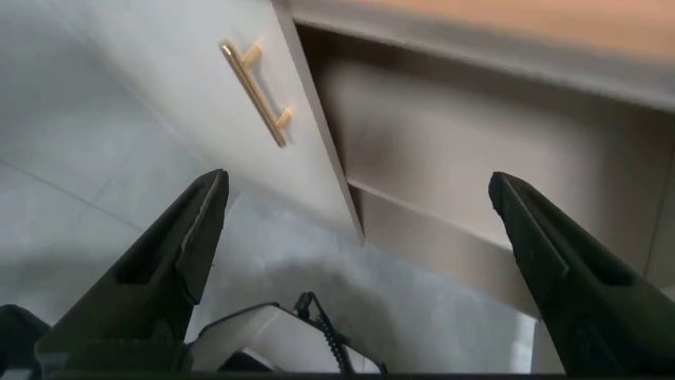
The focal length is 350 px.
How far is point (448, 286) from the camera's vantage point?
0.82 meters

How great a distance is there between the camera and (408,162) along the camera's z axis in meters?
0.54

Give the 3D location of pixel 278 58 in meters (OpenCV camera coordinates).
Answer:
(-0.047, -0.107, 0.283)

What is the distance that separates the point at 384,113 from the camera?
58.1 centimetres

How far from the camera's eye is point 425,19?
17.2cm

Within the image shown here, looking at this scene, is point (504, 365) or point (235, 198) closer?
point (504, 365)

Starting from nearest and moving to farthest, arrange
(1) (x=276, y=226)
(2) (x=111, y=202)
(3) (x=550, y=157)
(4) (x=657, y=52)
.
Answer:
(4) (x=657, y=52) → (3) (x=550, y=157) → (2) (x=111, y=202) → (1) (x=276, y=226)

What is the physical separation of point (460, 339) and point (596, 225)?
0.44 metres

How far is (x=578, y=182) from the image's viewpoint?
0.48 metres

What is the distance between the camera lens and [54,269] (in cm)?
63.1

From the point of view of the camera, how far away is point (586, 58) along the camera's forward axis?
149mm

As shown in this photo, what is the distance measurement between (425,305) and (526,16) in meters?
0.76

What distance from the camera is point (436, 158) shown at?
0.53 metres

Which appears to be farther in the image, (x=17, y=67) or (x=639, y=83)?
(x=17, y=67)

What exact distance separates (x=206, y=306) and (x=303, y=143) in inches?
26.70

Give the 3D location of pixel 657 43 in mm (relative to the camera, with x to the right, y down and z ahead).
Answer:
(130, -59, 139)

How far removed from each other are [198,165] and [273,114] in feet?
1.70

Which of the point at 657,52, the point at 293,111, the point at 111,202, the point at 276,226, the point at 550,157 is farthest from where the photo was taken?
the point at 276,226

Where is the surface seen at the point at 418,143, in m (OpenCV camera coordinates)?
(0.130, -0.072, 0.548)

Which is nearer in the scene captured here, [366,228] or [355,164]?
[355,164]

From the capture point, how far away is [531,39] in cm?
15.4

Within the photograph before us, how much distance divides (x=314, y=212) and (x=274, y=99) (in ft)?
1.42

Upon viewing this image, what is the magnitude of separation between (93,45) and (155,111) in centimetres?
16.3
